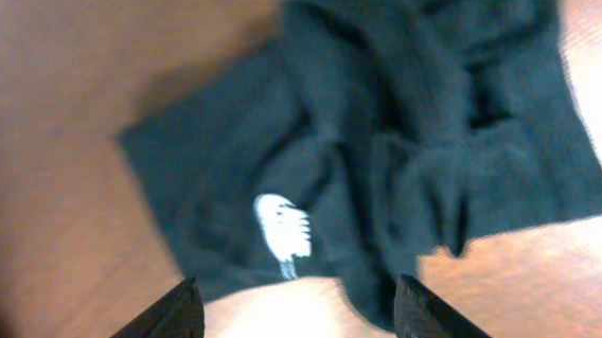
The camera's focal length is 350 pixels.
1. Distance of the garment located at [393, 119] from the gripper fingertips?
It measures 5.3 inches.
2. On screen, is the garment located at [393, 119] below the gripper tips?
No.
